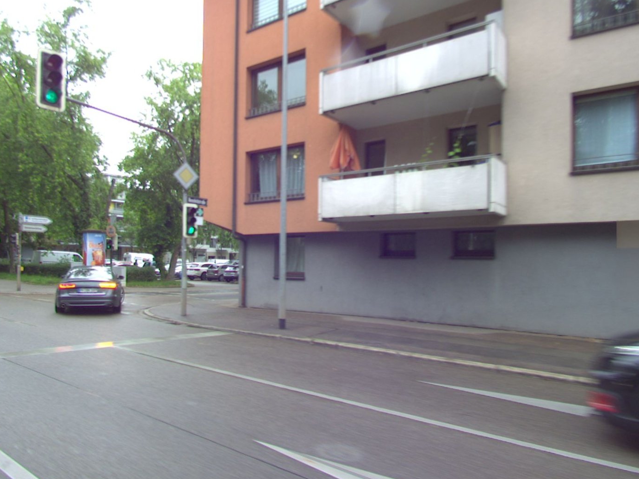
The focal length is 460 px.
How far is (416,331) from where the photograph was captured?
10.9 metres

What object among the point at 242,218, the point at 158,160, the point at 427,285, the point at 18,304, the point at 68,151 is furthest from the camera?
the point at 158,160

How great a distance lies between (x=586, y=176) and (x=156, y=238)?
2763cm

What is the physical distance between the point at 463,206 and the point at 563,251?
2328 mm

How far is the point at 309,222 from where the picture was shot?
13.5 m

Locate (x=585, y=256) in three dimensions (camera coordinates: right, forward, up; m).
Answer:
(5.47, 10.16, -0.35)

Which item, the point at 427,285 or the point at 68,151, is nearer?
the point at 427,285

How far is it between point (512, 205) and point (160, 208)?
28.6m

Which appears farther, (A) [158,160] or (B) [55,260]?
(B) [55,260]

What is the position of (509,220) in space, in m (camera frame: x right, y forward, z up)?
(4.15, 10.61, 0.41)

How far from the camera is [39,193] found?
89.9 ft

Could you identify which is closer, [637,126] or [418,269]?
[637,126]

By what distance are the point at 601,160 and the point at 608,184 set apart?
2.15ft

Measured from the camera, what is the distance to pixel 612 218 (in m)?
9.62

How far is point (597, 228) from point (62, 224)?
93.2ft

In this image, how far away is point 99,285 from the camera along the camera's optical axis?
12.7 m

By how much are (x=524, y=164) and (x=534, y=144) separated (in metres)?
0.43

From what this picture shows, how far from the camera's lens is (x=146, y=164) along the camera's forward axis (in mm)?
29390

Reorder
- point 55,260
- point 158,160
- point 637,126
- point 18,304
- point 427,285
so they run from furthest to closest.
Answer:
point 55,260
point 158,160
point 18,304
point 427,285
point 637,126

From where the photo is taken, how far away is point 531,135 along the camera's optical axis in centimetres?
1046

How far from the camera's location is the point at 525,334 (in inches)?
414

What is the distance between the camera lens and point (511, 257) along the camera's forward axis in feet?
35.9

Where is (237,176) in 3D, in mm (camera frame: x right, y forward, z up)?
(-2733, 15082, 2017)
